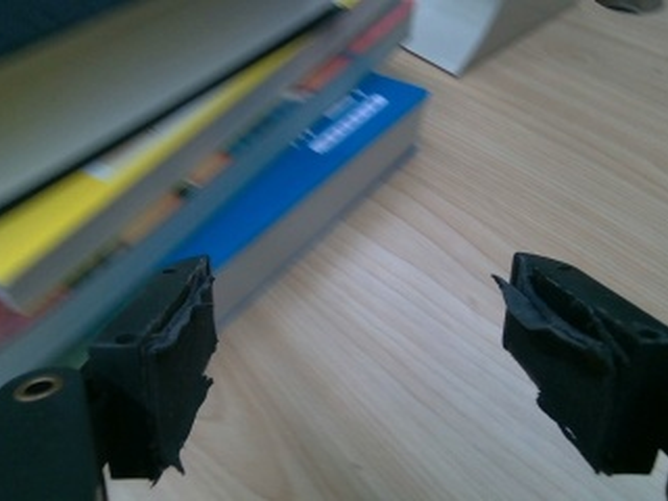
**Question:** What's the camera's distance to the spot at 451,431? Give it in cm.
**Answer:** About 15.8 cm.

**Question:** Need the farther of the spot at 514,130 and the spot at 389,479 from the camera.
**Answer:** The spot at 514,130.

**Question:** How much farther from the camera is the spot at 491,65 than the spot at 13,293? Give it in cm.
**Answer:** About 17.0 cm.

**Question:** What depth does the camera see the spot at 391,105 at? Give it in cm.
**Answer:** About 20.5 cm.

